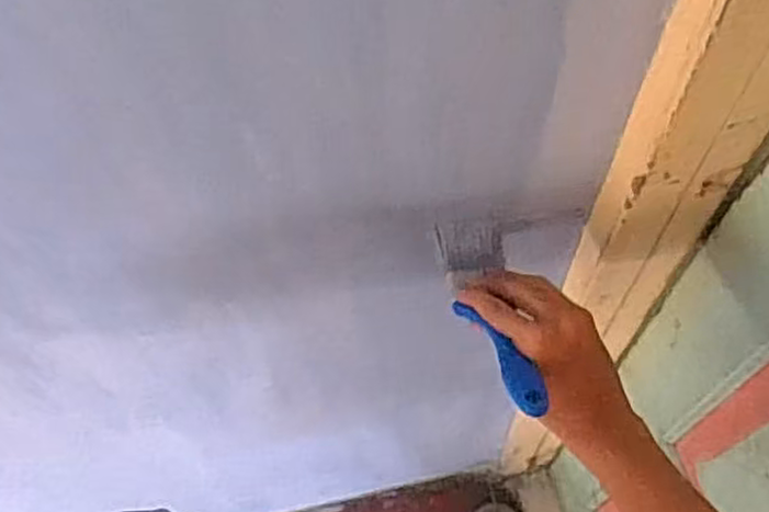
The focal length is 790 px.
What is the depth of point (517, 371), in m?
0.532
